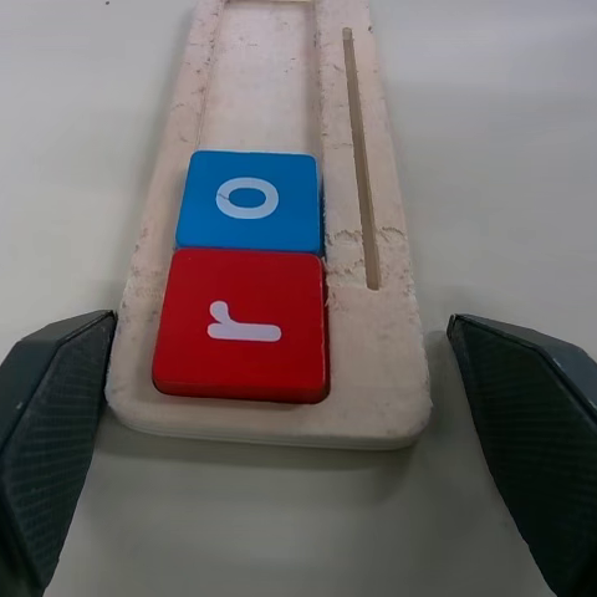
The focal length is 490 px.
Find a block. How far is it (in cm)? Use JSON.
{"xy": [243, 335], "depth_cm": 8.8}
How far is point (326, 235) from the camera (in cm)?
10.8
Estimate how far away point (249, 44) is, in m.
0.160
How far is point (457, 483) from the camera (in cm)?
9.0
